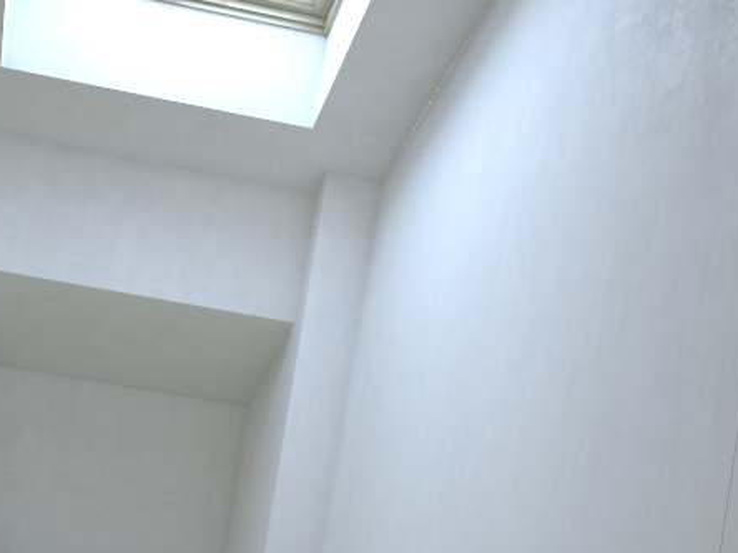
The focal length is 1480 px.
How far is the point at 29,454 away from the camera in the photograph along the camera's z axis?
5.94m

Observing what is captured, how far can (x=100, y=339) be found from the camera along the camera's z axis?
563cm

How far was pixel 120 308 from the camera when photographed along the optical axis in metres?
5.36

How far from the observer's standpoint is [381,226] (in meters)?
5.18

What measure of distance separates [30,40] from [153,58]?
407mm

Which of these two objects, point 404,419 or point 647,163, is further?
point 404,419

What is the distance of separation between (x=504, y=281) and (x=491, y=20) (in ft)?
3.07

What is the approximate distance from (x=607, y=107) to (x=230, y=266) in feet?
7.57

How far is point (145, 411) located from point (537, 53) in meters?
2.84

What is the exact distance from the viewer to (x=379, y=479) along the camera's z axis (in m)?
4.58

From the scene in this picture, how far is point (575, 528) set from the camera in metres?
3.01

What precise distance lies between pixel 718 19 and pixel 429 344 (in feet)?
5.63

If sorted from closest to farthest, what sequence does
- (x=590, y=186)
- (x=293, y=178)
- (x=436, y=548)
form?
(x=590, y=186) → (x=436, y=548) → (x=293, y=178)

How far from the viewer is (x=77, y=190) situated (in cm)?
522

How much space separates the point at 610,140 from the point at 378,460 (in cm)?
173

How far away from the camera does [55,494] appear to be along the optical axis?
595 cm

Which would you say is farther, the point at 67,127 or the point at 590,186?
the point at 67,127

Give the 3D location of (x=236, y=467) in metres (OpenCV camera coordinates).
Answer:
(-0.55, 0.80, 6.13)

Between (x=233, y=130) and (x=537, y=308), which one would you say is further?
(x=233, y=130)

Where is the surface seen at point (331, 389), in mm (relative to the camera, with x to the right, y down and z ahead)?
(-134, 401, 5206)

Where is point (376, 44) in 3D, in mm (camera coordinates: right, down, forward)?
(20, -712, 4566)

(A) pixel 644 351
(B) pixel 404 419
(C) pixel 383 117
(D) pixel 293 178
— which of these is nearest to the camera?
(A) pixel 644 351

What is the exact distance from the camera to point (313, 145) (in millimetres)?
5117
